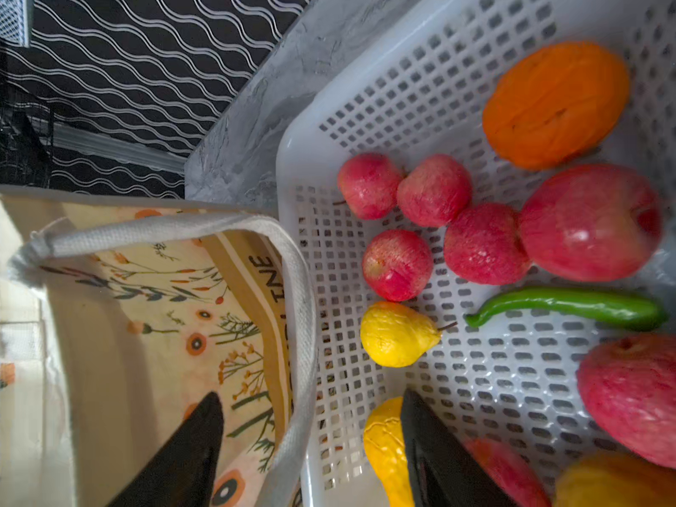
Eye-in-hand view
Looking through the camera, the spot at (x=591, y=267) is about 163 mm away.
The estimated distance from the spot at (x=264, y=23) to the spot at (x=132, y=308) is 524 mm.
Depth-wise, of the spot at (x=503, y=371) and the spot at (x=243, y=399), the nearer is the spot at (x=243, y=399).
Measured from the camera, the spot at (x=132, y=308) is 142 mm away.
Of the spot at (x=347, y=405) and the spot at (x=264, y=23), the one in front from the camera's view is the spot at (x=347, y=405).
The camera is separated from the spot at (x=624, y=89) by 164 mm.
